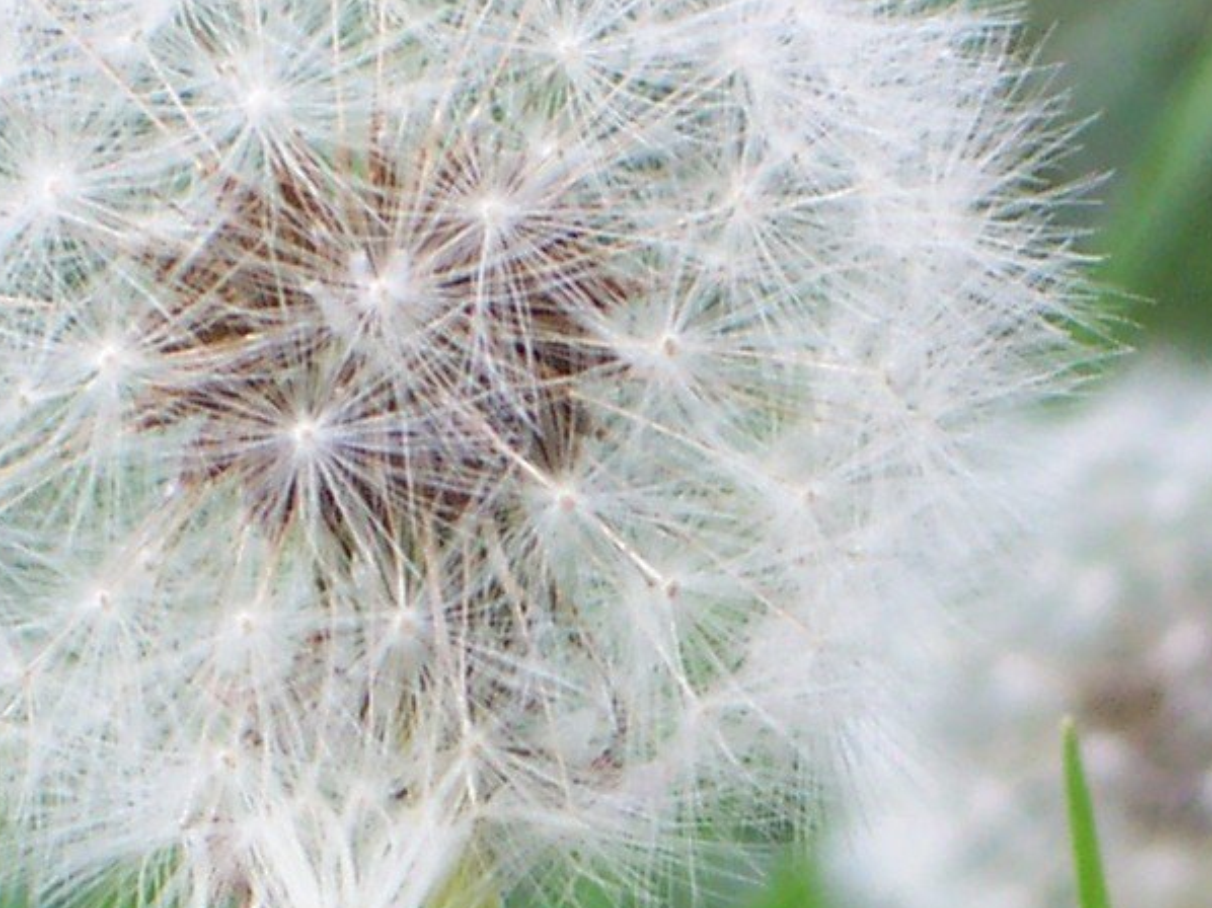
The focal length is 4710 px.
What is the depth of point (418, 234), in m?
0.148
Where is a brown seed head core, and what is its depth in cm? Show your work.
Position in the image: (382, 343)
Edge pixels: (148, 386), (619, 298)
Apparent size = √((619 − 148)² + (386 − 298)²) = 479 px
Real size ≈ 1.5 cm
Distance = focal length × real size / apparent size = 4710 × 1.5 / 479 = 14.7 cm
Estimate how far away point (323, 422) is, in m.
0.145
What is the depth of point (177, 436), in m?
0.149
